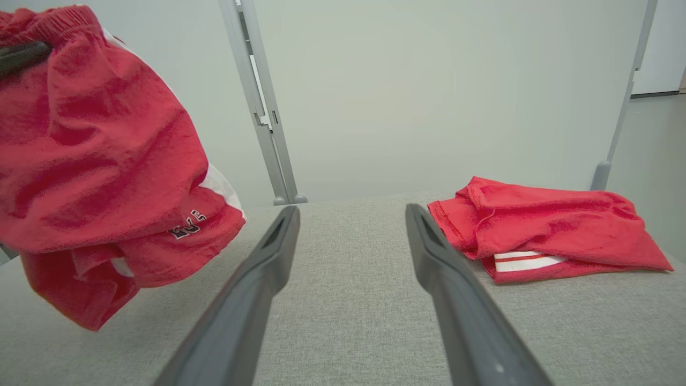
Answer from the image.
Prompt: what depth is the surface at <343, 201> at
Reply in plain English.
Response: The z-distance from the camera to the surface at <343, 201> is 479 millimetres.

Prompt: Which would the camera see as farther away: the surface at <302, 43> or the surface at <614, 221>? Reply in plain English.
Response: In terms of distance to the camera, between the surface at <302, 43> and the surface at <614, 221> the larger belongs to the surface at <302, 43>.

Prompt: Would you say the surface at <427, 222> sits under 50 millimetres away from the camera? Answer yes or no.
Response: No.

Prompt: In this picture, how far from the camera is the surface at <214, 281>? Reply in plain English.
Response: The surface at <214, 281> is at a depth of 321 millimetres.

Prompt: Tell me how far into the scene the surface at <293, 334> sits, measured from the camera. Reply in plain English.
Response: The range from the camera to the surface at <293, 334> is 245 millimetres.

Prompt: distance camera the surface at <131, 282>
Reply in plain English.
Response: Relative to the camera, the surface at <131, 282> sits at a depth of 218 millimetres.

